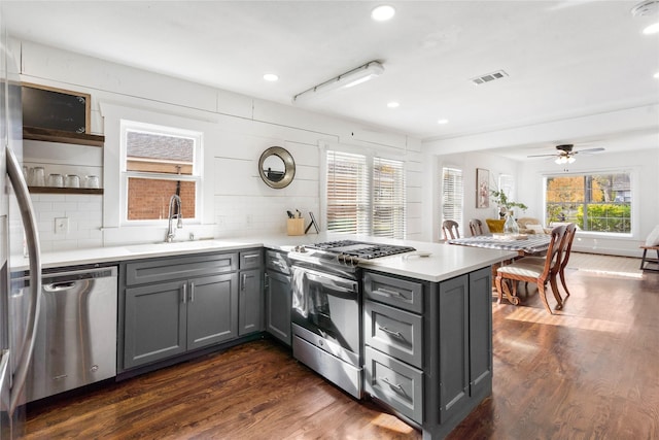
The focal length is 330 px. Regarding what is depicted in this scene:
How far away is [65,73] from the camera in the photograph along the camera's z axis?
259cm

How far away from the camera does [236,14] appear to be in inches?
82.9

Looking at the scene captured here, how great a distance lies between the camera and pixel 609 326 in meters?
3.32

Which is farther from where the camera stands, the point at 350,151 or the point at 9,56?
the point at 350,151

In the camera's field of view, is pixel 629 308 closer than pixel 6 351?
No

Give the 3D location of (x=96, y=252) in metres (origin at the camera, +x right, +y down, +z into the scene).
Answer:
(-1.71, 0.24, 2.40)

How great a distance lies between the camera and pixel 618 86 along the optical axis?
3.28 m

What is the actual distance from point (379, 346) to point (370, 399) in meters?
0.45

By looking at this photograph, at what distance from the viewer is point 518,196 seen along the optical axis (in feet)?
29.9

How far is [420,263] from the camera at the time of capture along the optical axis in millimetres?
1978

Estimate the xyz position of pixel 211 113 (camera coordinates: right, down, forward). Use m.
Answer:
(-1.21, -1.09, 3.37)

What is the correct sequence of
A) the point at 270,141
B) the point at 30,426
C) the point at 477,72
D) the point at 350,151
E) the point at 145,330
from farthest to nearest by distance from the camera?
the point at 350,151 > the point at 270,141 > the point at 477,72 > the point at 145,330 > the point at 30,426

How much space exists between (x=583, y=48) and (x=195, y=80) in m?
3.33

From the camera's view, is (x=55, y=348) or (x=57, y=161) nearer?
(x=55, y=348)

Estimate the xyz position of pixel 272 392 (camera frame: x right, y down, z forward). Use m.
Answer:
(-0.39, 1.16, 2.21)

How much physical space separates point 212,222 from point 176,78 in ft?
4.65

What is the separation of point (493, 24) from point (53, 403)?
3.80 meters

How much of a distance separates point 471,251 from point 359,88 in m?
2.04

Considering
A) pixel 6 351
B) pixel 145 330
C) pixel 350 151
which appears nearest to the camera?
pixel 6 351

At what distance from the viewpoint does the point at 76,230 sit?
8.63 ft

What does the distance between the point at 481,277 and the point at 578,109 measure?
11.0 ft

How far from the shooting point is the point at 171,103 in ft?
10.2

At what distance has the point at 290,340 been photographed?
8.82 feet
